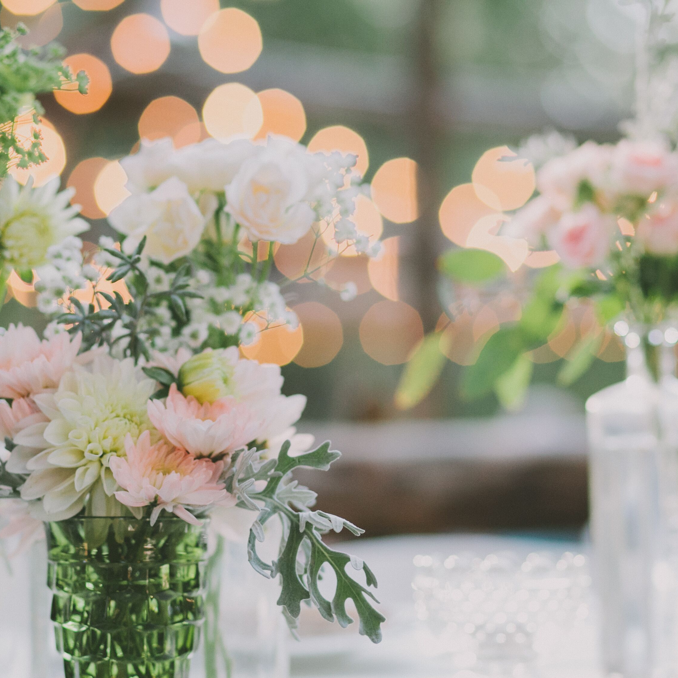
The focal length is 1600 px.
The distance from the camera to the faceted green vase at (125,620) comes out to 0.903 meters.
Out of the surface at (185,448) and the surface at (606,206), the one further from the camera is the surface at (606,206).
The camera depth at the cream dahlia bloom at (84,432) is 0.882 meters.
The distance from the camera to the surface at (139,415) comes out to 0.901 meters.
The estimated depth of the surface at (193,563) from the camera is 0.928 meters.
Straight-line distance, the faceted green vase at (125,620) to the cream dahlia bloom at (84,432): 0.111 meters.
